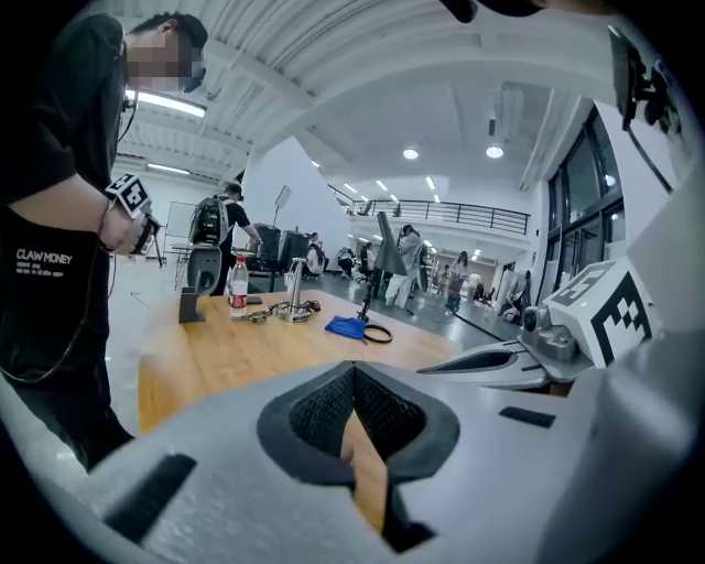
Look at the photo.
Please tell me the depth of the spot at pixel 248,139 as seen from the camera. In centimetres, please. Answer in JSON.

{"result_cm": 235.7}

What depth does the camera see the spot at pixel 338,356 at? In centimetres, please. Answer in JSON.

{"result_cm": 47.1}

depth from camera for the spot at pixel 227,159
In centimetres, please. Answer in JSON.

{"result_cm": 300.4}

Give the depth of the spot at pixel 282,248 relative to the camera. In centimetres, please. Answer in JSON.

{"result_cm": 363.1}

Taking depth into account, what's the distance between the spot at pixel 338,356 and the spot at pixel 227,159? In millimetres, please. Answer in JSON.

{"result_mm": 5127}

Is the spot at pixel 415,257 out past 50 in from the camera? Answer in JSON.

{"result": true}

